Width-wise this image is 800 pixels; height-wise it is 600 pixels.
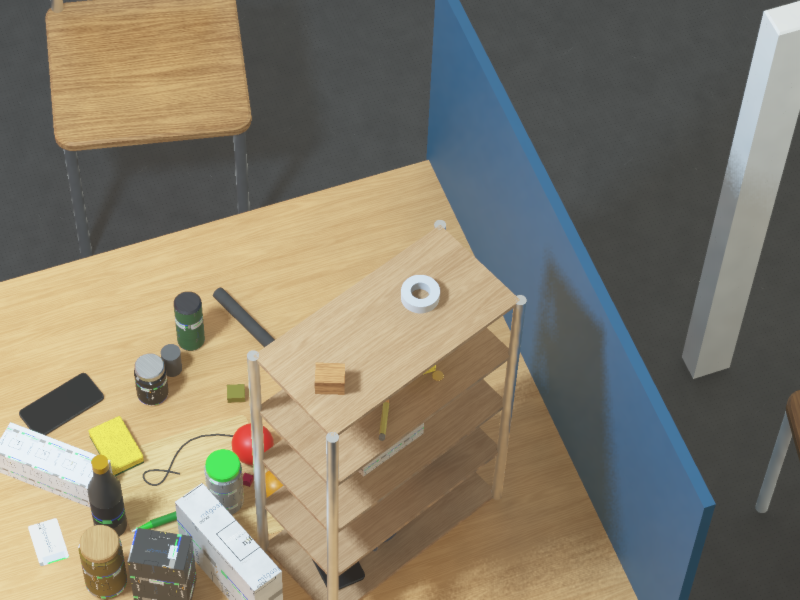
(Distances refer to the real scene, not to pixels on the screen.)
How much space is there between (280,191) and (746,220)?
4.215ft

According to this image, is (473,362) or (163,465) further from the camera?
(163,465)

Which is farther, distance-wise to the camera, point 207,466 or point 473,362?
point 207,466

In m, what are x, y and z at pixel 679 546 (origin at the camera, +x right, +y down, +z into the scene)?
(0.463, 0.408, 3.779)

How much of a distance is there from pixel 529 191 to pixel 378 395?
62.4cm

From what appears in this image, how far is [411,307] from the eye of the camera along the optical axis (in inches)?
143.60

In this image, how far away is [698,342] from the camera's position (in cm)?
518.2

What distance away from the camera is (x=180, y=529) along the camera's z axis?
4.082 meters

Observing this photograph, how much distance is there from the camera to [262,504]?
3.991 m

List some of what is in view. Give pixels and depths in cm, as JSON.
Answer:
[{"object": "box", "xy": [162, 566], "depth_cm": 393.4}, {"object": "card", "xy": [48, 542], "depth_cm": 413.8}]

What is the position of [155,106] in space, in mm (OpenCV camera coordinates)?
(-548, -434, 5115)

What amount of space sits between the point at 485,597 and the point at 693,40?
221.6 cm

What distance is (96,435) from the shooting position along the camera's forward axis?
423.5 centimetres

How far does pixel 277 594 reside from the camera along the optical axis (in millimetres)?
3997

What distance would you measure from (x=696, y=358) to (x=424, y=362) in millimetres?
1744

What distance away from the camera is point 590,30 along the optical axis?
5.872m

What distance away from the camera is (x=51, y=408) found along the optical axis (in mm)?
4286

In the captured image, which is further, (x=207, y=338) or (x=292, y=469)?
(x=207, y=338)
